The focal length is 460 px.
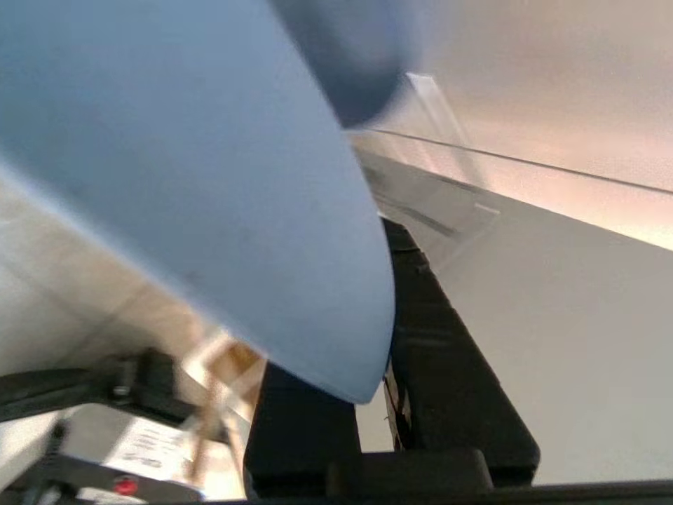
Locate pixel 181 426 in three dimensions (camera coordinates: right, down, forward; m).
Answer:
(-0.230, 0.257, 0.663)

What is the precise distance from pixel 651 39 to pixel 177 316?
2.496ft

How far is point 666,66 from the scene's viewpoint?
0.28m

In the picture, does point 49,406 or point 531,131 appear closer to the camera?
point 531,131

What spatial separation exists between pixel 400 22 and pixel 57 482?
2.502 feet

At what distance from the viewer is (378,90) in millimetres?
293

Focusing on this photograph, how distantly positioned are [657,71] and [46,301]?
828 millimetres

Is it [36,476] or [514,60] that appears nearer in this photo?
[514,60]

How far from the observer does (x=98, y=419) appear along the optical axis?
0.62 meters

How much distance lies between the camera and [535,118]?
1.353 ft

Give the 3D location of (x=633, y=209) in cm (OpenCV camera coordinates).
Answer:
(24.4, -3.6, 38.6)

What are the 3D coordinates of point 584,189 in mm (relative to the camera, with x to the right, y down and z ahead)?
(221, -56, 418)

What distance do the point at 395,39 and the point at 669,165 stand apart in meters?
0.21

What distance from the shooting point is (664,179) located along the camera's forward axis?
1.114 ft

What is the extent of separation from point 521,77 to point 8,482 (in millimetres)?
813

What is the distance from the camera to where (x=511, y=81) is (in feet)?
1.33

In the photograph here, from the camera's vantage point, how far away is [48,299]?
2.388 ft

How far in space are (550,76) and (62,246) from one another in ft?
2.31

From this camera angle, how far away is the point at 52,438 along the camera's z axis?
60.7cm

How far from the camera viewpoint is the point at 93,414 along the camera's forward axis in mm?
615
